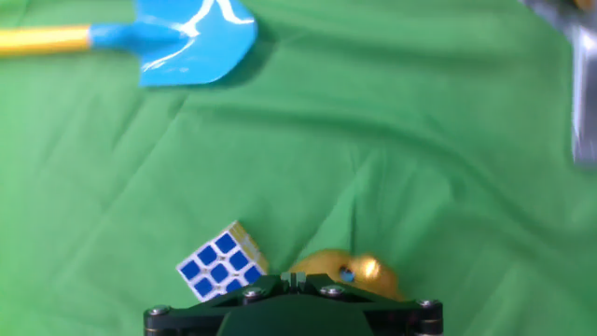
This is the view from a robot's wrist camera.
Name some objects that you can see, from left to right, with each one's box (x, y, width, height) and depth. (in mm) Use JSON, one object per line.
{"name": "blue toy shovel", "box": [0, 0, 257, 86], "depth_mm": 405}
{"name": "shiny gold object", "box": [0, 25, 90, 31], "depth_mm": 406}
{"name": "rubik's cube", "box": [176, 221, 93, 81], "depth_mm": 352}

